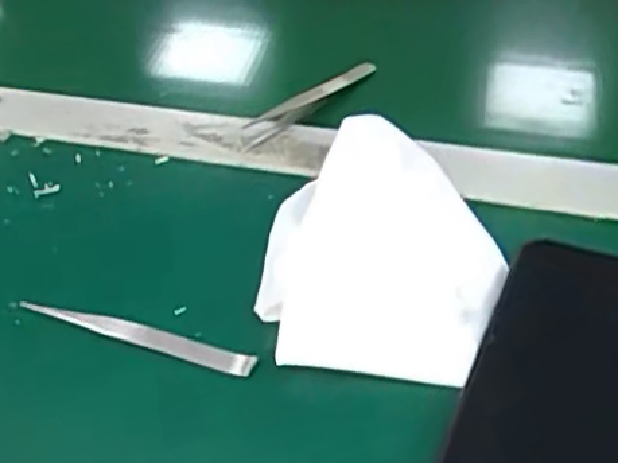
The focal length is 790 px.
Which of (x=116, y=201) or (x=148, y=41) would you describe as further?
(x=148, y=41)

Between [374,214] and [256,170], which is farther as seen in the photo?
[256,170]

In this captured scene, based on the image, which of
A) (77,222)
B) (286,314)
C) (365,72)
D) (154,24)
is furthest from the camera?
(154,24)

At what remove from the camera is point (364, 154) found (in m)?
0.367

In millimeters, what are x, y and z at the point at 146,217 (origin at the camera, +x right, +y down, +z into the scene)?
(-89, -8, 427)

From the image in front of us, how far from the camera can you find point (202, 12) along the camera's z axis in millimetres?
1489

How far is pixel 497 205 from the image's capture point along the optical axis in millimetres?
383

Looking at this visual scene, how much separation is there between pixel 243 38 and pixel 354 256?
1.428m

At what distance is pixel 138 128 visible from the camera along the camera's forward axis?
450mm

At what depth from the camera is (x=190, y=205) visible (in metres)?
0.430

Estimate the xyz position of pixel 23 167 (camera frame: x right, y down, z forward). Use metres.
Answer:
(-0.158, -0.035, 0.434)

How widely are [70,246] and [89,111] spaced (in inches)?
4.25

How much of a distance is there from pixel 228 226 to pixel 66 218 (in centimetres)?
8.6

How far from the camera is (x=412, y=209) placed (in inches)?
14.91

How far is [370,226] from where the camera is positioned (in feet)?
1.233

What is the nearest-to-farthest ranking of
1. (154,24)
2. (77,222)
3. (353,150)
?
(353,150) → (77,222) → (154,24)

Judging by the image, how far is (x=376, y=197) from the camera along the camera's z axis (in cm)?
37.2

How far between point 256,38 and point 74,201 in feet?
4.584

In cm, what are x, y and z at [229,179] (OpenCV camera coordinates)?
(-4.3, -2.8, 42.8)

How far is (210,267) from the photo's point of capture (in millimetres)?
440

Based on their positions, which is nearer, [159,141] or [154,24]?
[159,141]

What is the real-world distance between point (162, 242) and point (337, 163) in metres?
0.120

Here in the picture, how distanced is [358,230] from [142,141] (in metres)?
0.146
